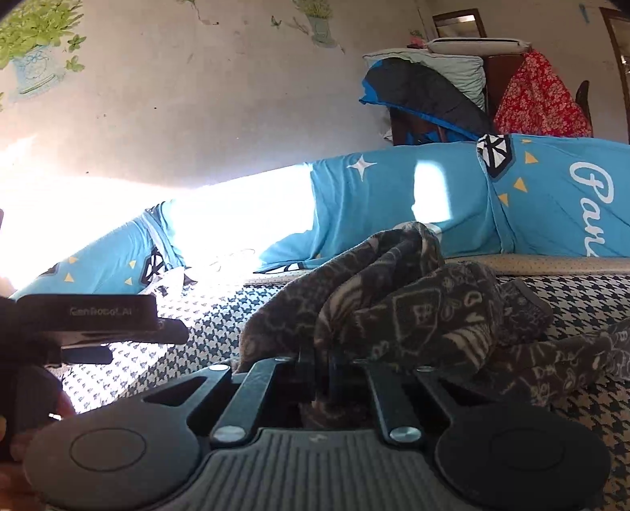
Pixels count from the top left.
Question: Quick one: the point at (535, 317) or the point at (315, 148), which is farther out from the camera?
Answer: The point at (315, 148)

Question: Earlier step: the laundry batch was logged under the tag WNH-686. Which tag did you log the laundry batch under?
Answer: The laundry batch was logged under the tag WNH-686.

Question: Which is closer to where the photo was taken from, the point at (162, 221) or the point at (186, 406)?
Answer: The point at (186, 406)

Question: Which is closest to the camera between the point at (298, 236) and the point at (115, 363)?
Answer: The point at (115, 363)

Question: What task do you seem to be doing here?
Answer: You seem to be handling a crumpled, dark patterned cloth or garment on a bed, perhaps to fold or tidy it.

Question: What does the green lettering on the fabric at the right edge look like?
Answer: The lettering is white, not green, and in a cursive style.

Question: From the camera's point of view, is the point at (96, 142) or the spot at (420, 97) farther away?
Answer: The spot at (420, 97)

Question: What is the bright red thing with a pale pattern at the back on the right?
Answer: It looks like a piece of red patterned fabric draped over the things there.

